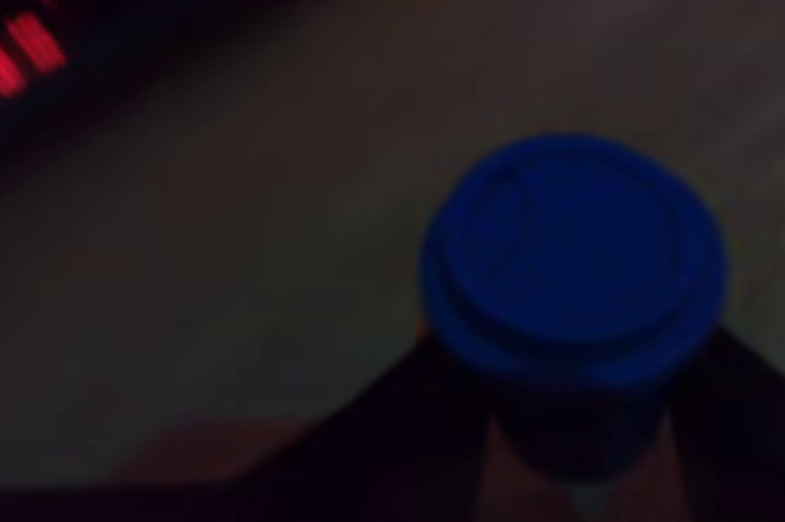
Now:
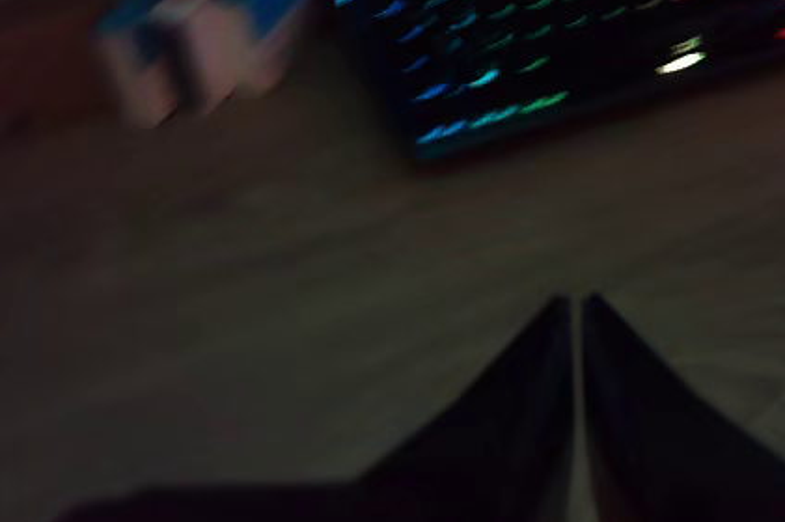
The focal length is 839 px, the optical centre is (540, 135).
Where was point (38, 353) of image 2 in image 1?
out of view
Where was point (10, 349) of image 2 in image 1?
out of view
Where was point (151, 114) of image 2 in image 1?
out of view
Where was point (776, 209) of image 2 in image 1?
[519, 125]
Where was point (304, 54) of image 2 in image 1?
out of view
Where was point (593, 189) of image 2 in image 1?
[177, 193]
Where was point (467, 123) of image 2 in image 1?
out of view
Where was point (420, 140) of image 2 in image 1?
out of view
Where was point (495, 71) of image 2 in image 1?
out of view
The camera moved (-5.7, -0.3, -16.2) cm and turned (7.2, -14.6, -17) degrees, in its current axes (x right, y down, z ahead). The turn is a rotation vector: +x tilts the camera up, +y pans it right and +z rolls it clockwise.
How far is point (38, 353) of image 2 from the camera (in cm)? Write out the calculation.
Same point in image 1: out of view, so can't triangulate
Estimated depth ≈ 29.4 cm
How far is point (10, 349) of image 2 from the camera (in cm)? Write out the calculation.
Same point in image 1: out of view, so can't triangulate
Estimated depth ≈ 29.4 cm
